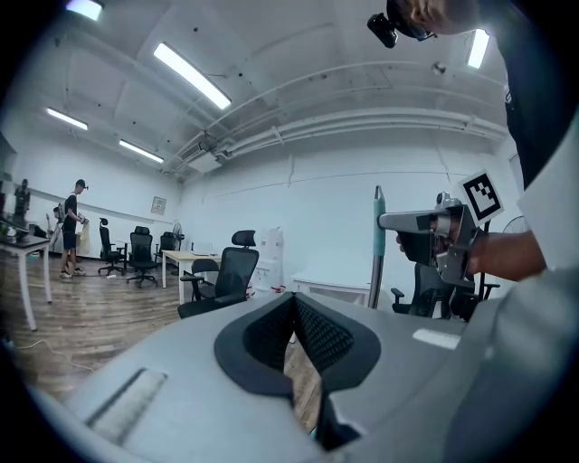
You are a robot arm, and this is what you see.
(1) Depth of the spot at pixel (208, 156) from the viewer in feet?
Solution: 8.2 ft
(2) Find which of the spot at pixel (330, 276) and the spot at pixel (265, 160) lies farther from the camera.
Solution: The spot at pixel (265, 160)
(3) Is the spot at pixel (203, 193) nearer to the point the photo was taken from than the spot at pixel (327, 269)?
Solution: No
(4) Estimate the distance from the camera to the spot at pixel (397, 262). Measure in feet.
Solution: 4.7 ft
